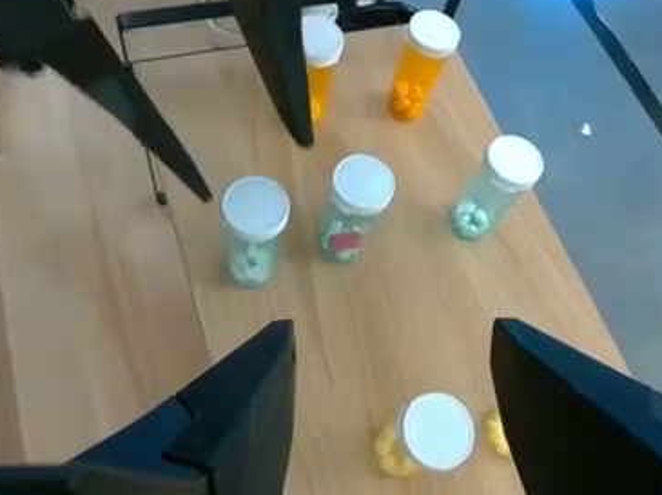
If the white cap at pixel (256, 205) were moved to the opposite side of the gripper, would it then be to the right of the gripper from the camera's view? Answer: yes
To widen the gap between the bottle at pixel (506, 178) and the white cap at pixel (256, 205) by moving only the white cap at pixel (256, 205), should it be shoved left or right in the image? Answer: left
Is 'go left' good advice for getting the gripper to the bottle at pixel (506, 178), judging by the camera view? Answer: no
